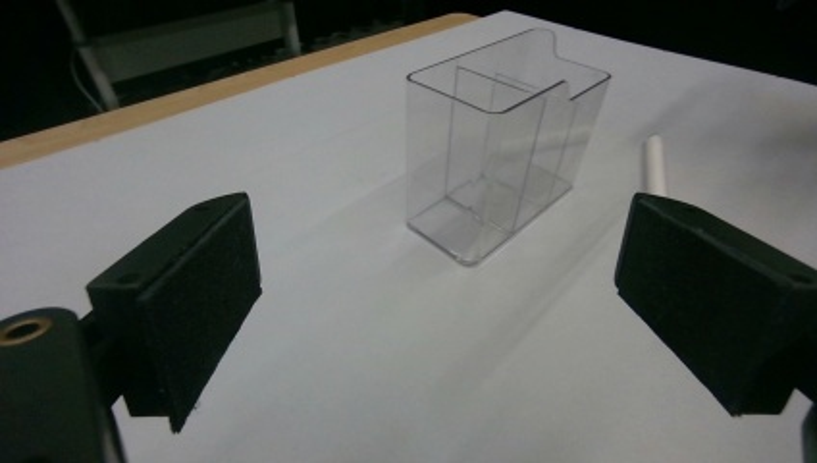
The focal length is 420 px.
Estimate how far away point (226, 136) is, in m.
0.377
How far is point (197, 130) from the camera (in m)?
0.384
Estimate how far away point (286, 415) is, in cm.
18.9
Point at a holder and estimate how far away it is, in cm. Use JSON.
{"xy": [501, 145], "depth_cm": 20.4}
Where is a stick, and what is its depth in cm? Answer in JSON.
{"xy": [654, 163], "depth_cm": 33.0}
